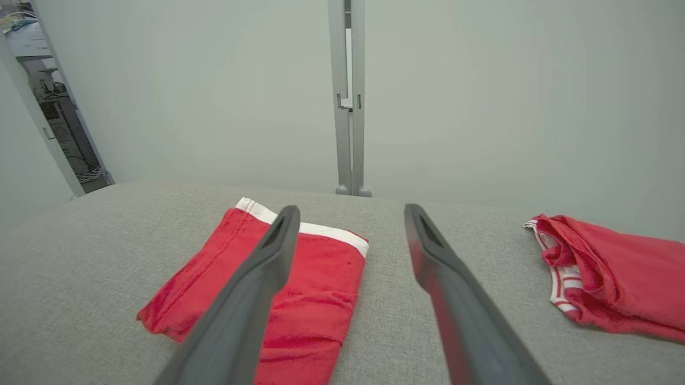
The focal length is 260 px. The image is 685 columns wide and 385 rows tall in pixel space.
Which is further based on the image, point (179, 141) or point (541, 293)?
point (179, 141)

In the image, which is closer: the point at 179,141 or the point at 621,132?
the point at 621,132

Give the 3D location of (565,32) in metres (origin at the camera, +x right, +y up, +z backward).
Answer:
(0.441, 0.316, -0.503)

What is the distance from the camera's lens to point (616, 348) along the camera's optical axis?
21.4 cm

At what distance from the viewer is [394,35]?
0.584m

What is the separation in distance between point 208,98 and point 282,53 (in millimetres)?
279

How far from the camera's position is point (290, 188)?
0.849 meters

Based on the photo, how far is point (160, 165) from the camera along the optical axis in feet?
3.141

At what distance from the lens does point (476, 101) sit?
1.971 feet

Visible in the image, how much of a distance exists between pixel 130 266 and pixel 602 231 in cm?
58.5

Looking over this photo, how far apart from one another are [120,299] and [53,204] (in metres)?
0.804

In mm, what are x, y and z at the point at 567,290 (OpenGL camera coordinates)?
(225, -99, -258)

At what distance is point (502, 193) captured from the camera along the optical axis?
26.84 inches

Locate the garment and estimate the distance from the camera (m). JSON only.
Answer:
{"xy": [321, 289], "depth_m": 0.245}

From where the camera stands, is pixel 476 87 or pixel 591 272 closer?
pixel 591 272

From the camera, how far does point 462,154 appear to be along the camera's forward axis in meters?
0.664

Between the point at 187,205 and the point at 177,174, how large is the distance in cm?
60.4

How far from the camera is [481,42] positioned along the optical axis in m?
0.547
